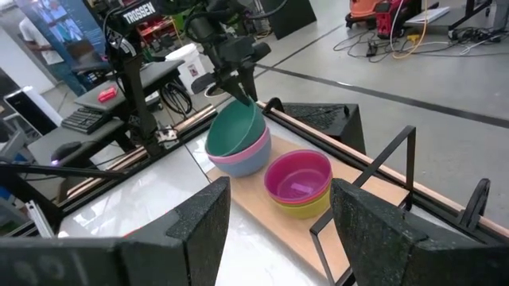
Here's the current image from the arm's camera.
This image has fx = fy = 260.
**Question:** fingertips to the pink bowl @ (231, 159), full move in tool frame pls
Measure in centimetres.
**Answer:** 6.5 cm to the left, then 15.5 cm down, then 37.8 cm forward

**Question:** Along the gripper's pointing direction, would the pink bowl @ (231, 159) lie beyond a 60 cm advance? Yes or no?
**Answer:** no

